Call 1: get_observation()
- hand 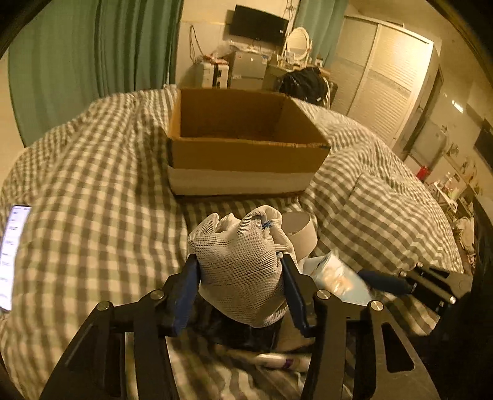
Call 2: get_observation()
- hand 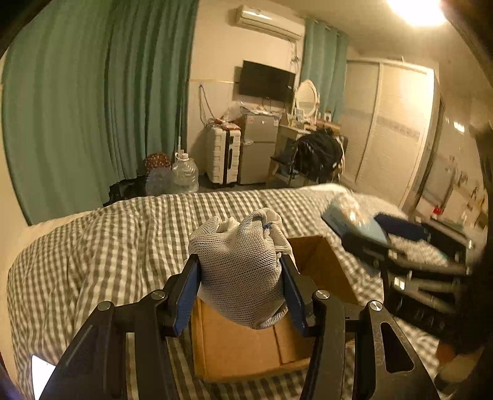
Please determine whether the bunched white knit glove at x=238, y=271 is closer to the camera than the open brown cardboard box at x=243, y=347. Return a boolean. True
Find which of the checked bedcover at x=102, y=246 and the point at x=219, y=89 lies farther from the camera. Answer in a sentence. I'd go with the point at x=219, y=89.
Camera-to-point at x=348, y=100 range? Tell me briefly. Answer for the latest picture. Estimated at 219.6 centimetres.
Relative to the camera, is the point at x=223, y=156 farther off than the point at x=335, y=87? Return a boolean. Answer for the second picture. False
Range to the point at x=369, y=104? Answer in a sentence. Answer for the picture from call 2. It's about 187.9 centimetres away.
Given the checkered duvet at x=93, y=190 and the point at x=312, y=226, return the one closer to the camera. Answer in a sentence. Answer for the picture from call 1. The checkered duvet at x=93, y=190 is nearer the lens.
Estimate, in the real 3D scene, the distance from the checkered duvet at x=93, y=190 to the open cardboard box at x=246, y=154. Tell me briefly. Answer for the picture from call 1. About 17.8 centimetres.
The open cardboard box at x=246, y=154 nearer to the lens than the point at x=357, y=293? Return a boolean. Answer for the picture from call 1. False
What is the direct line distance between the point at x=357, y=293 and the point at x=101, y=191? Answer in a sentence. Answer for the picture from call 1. I'd say 26.8 centimetres.
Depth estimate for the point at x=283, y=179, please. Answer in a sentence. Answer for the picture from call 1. It's roughly 26.3 centimetres from the lens.
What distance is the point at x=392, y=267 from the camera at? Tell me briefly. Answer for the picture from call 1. Somewhere near 15.3 centimetres.
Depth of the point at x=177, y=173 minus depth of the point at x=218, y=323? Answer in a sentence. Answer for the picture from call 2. It's 125.4 centimetres deeper.
